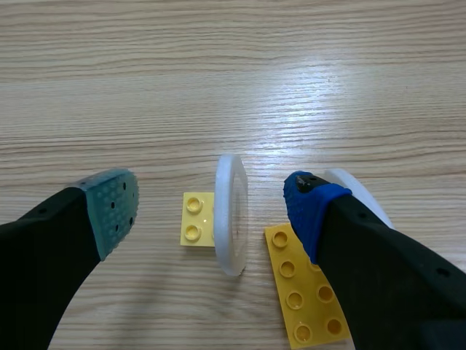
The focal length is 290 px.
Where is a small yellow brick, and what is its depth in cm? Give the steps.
Position in the image: (193, 219)
Edges: (196, 192), (196, 246)
Span in pixels = 246 − 192 = 54 px
Real span ≈ 3.2 cm
Distance = focal length × real span / span in pixels = 290 × 3.2 / 54 = 17.2 cm
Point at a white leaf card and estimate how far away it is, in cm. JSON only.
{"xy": [231, 213], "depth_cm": 12.0}
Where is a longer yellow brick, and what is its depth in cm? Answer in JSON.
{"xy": [306, 295], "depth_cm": 15.9}
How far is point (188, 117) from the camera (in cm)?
21.6
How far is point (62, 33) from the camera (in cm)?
24.0
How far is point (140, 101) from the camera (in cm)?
22.1
